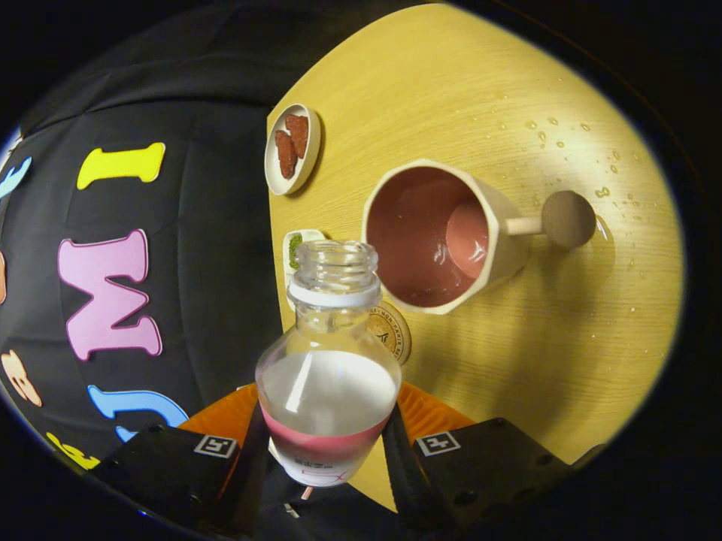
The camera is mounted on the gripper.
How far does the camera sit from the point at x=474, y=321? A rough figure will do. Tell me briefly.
Roughly 20 cm.

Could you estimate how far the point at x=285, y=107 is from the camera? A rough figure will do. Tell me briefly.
Estimated at 43 cm.

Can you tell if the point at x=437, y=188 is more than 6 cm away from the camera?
yes

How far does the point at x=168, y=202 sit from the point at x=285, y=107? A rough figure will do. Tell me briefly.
About 43 cm apart.

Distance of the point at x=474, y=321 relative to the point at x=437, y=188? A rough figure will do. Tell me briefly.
Approximately 13 cm.

